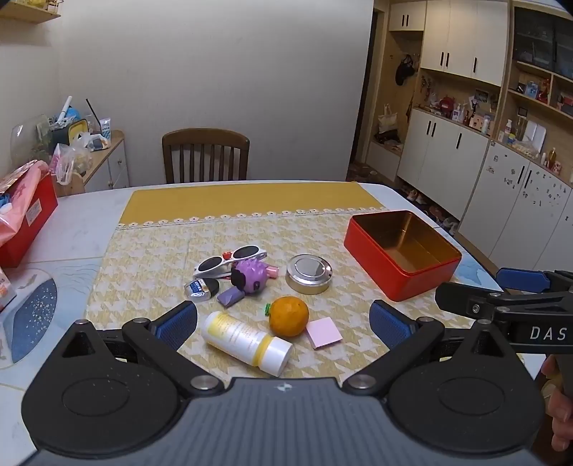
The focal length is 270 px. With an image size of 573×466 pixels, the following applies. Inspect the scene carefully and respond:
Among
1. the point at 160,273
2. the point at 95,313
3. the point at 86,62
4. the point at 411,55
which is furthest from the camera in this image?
the point at 411,55

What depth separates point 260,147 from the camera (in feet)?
4.400

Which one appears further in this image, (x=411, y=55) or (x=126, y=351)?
(x=411, y=55)

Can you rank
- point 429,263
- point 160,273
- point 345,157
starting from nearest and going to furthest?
point 160,273 → point 429,263 → point 345,157

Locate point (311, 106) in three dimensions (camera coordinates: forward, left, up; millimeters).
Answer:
(1289, -147, 700)

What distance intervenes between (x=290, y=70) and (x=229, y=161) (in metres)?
0.561

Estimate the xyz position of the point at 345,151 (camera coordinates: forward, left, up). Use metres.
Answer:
(1.505, -0.362, 0.519)

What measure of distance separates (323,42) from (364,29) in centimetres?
27.4

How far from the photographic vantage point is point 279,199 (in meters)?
0.667

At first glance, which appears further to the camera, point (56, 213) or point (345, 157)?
point (345, 157)

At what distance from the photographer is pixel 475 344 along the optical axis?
65mm

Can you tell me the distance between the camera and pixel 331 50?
1.125 m

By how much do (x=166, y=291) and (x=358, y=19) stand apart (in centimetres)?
153.3

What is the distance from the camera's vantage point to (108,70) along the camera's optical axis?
2.786 feet

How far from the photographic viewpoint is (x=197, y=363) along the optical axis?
29.0 cm

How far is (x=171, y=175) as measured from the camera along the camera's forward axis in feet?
4.096

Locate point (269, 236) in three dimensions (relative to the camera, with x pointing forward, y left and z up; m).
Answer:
(0.530, 0.029, 0.005)

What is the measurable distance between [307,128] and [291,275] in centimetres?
115.0

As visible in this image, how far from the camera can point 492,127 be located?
4.994 ft

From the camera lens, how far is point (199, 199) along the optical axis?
628mm

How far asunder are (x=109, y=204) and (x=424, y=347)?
0.712 m

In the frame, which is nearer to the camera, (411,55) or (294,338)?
(294,338)

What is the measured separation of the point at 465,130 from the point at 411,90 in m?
1.107
